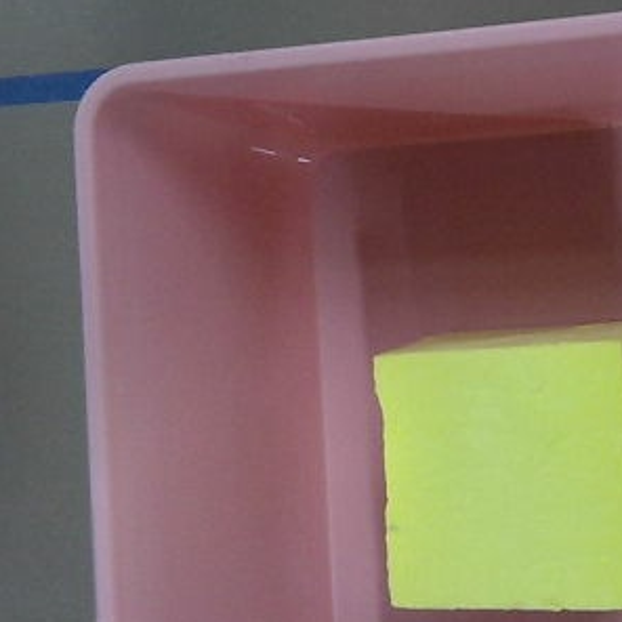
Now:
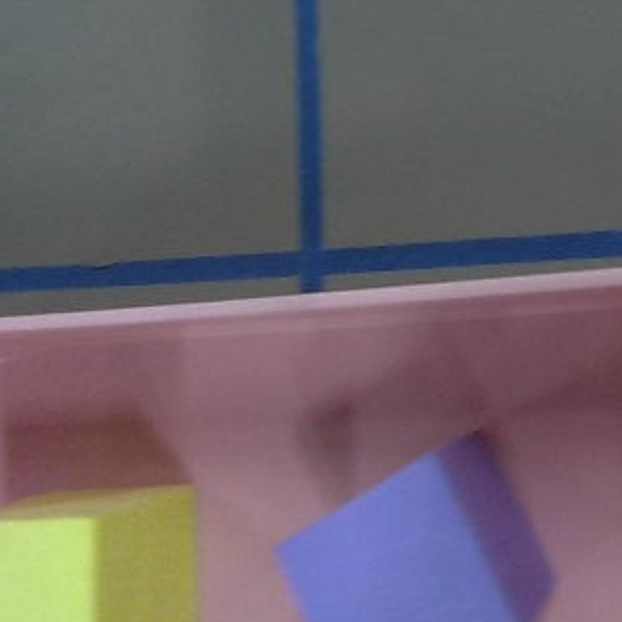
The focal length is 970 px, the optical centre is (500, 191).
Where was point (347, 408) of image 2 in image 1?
out of view
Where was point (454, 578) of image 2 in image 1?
out of view
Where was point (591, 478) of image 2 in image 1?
out of view
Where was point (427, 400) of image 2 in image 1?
out of view
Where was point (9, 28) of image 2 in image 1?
out of view
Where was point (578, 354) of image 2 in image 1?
out of view
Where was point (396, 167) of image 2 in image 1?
out of view
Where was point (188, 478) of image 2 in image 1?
out of view
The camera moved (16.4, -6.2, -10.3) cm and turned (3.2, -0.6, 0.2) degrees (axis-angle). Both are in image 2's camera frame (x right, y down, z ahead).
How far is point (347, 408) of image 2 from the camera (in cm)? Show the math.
Match in image 1: out of view, so can't triangulate
Depth: about 36.8 cm
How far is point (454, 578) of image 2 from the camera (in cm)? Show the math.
Match in image 1: out of view, so can't triangulate
Depth: about 29.3 cm
